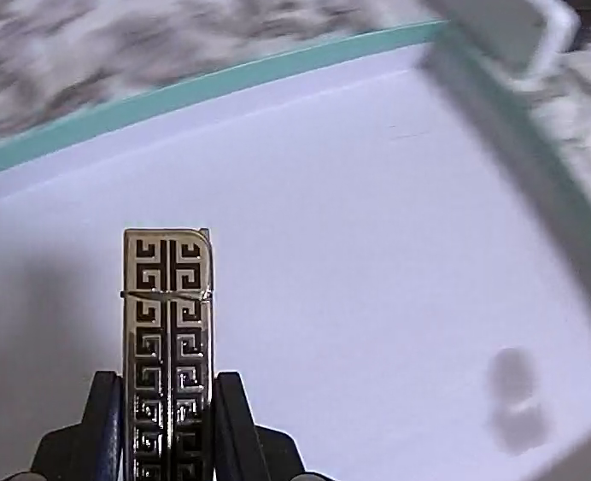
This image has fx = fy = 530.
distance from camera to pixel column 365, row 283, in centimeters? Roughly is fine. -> 22 cm.
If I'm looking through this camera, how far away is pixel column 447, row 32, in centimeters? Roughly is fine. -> 26 cm.
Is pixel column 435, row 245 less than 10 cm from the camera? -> No.
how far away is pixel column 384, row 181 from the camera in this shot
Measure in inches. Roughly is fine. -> 10 in.
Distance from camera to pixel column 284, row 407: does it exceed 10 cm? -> Yes.
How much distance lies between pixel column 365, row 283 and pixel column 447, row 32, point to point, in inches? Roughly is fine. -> 6 in.
